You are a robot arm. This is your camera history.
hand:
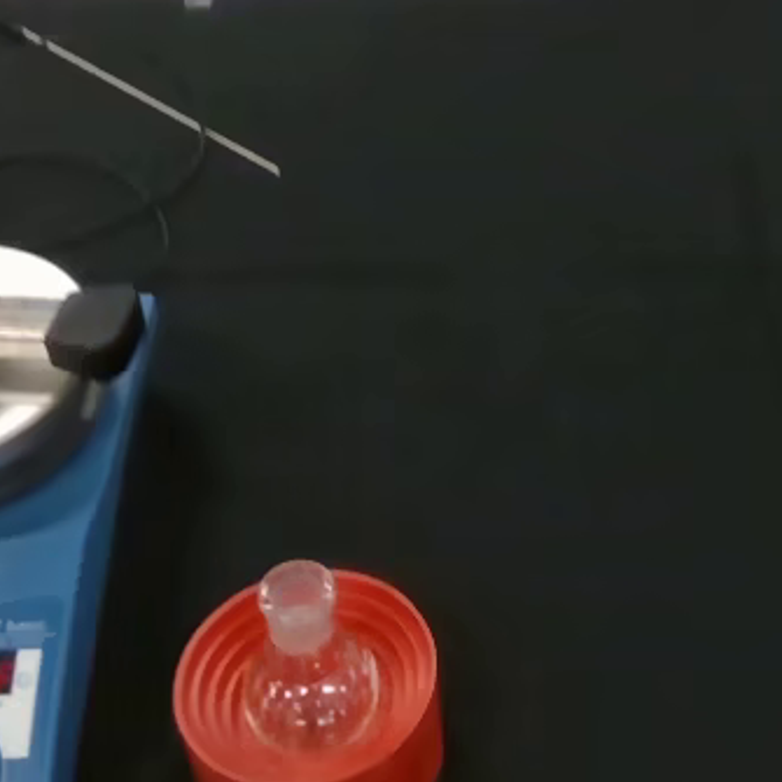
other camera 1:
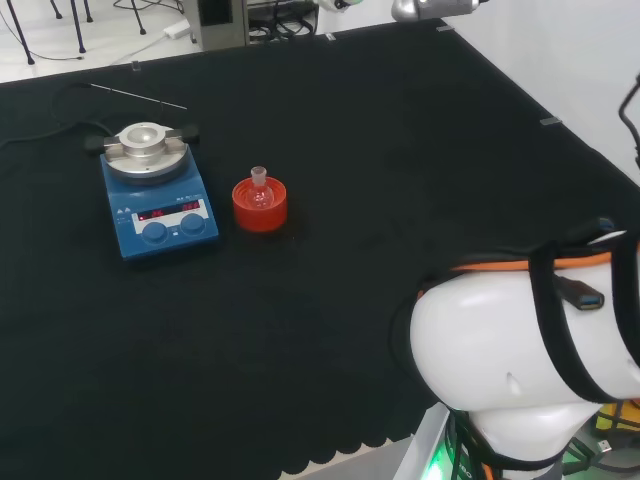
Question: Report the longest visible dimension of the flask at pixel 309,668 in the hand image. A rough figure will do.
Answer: Approximately 0.07 m.

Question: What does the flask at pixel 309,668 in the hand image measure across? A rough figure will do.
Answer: Approximately 0.04 m.

